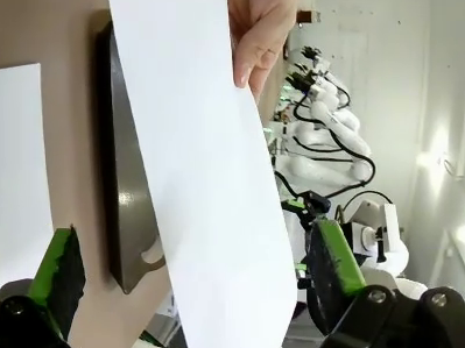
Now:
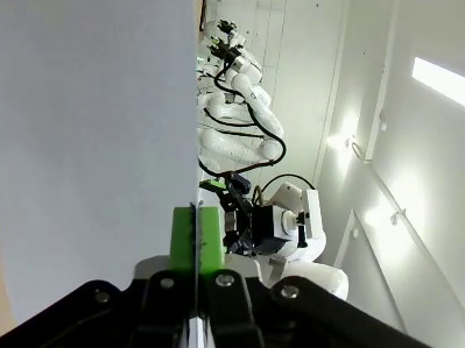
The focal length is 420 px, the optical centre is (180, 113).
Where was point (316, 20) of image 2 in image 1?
[399, 37]
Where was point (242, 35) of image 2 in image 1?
[327, 60]
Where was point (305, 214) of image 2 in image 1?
[383, 229]
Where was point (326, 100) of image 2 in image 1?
[416, 119]
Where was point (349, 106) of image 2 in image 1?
[438, 123]
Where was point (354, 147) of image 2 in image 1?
[446, 164]
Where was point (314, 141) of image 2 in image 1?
[407, 163]
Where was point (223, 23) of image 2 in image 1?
[307, 50]
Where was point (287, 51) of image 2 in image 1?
[373, 72]
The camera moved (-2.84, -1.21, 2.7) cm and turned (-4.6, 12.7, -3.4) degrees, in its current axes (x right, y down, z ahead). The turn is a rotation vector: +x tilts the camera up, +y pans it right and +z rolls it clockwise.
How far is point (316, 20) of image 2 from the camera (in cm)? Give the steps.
Match in image 1: (399, 37)
Lens distortion: too large to triangulate
Estimated depth ≈ 434.8 cm
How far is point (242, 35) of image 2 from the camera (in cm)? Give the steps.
Match in image 1: (327, 60)
Lens distortion: too large to triangulate
Estimated depth ≈ 451.7 cm
